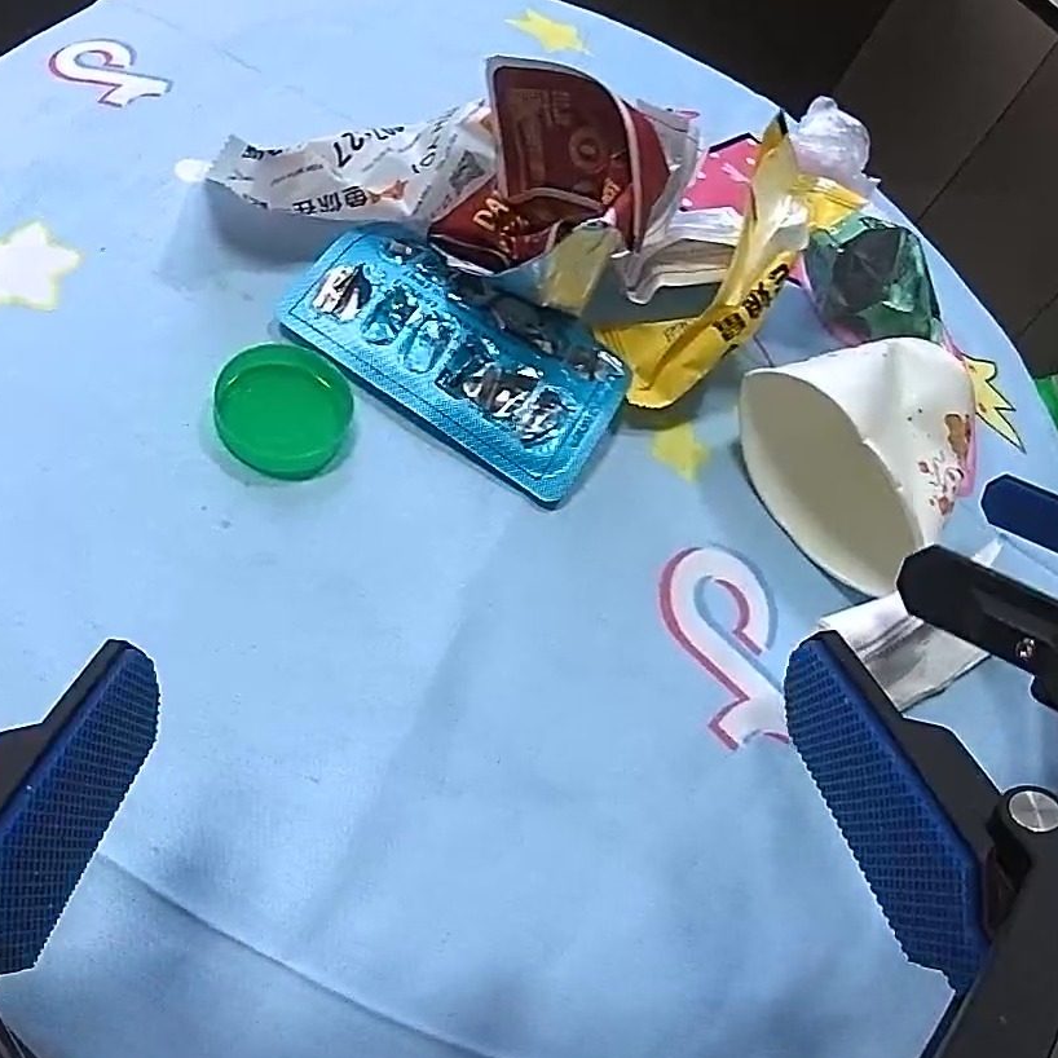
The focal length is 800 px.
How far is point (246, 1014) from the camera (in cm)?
11.9
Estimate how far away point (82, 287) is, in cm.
20.8
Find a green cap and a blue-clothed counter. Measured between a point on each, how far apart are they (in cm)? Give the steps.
Green cap: pixel (283, 415), depth ≈ 20.4 cm
Blue-clothed counter: pixel (371, 730), depth ≈ 16.6 cm
Difference in the image plane ≈ 7.5 cm
Depth difference = 20.4 - 16.6 = 3.8 cm
Straight-line distance = √(difference in the image plane² + depth difference²) = √(7.5² + 3.8²) = 8.4 cm
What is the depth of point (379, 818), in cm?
15.5
